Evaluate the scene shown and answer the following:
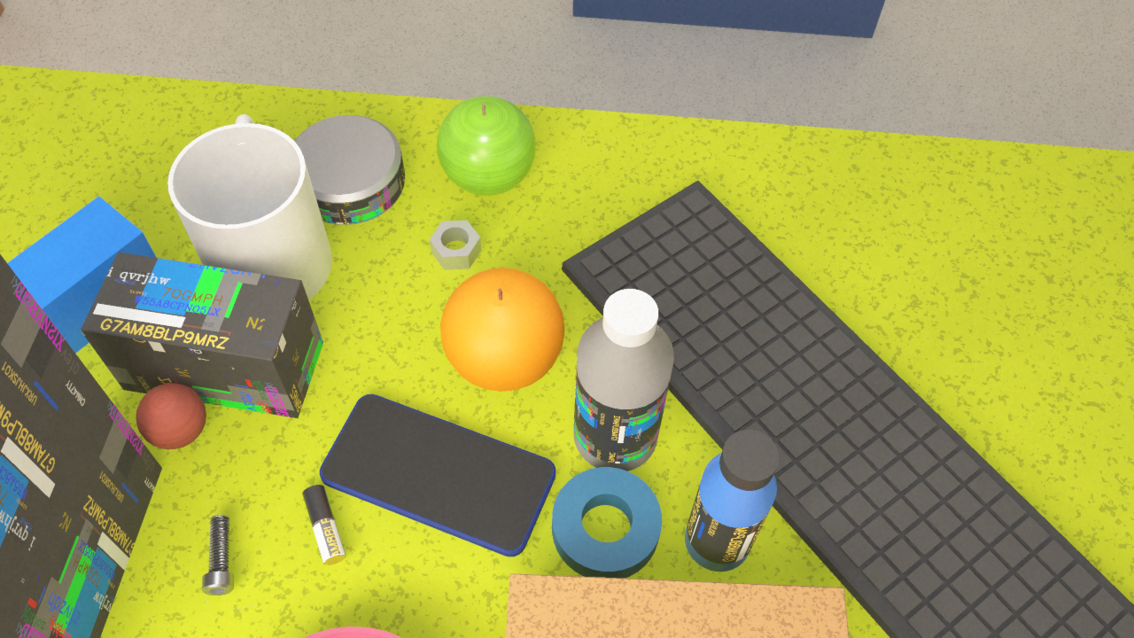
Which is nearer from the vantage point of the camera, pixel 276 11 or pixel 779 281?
pixel 779 281

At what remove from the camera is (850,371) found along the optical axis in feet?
2.387

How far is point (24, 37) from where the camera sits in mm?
2015

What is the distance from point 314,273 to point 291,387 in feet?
0.325

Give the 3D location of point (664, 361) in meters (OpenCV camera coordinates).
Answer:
(0.056, 0.024, 0.611)

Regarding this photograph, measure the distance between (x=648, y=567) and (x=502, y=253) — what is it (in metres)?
0.258

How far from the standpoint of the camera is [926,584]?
647 mm

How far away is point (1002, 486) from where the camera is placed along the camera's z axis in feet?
2.247

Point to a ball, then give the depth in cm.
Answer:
(171,416), 67.3 cm

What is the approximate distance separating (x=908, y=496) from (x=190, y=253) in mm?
532

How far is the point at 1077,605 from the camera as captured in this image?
0.645 metres

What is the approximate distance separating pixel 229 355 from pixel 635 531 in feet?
0.893

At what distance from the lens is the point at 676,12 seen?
2034 mm

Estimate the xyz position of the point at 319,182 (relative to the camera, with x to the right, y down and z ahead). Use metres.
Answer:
(-0.181, -0.100, 0.779)

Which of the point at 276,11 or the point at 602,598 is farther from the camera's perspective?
the point at 276,11

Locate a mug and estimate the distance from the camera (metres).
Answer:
[248, 190], 0.772 metres

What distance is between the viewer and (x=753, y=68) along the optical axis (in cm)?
200.3

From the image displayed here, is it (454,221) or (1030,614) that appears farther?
(454,221)

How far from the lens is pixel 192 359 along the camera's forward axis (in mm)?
666
